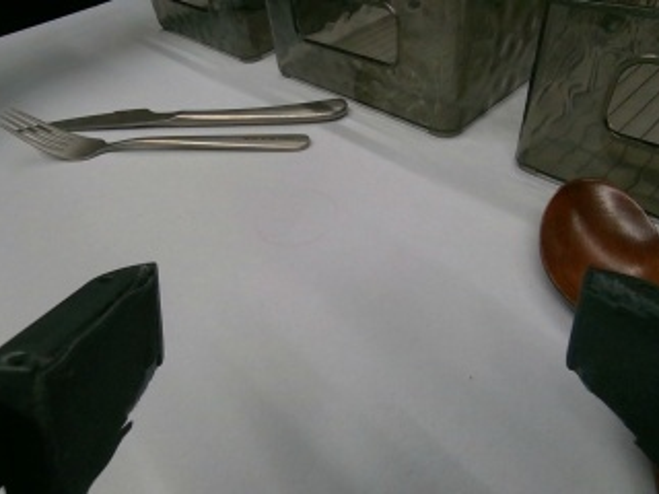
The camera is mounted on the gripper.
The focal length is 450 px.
Where along the depth axis is the brown wooden spoon at (606, 231), counting from the camera?
A: 16 cm B: 27 cm
A
What's the depth to the point at (651, 369)?
A: 2 cm B: 5 cm C: 7 cm D: 3 cm
C
What depth would a depth sensor at the camera report for the point at (427, 258)?
A: 2 cm B: 9 cm C: 18 cm D: 5 cm
C
Which has the larger depth value, the point at (573, 196) or the point at (532, 377)?
A: the point at (532, 377) B: the point at (573, 196)
B
How far does the point at (472, 305) lie from the point of view of this shot?
A: 36 cm B: 17 cm C: 78 cm
B
Find the real distance, not the image one, between the point at (573, 196) and the brown wooden spoon at (606, 231). Roughly is fine.
2 cm
What's the 3D distance the point at (206, 270) to the point at (532, 377)?
A: 46 cm B: 13 cm C: 25 cm
B
What distance separates the point at (427, 258) from the point at (651, 369)?
A: 11 cm B: 7 cm
A
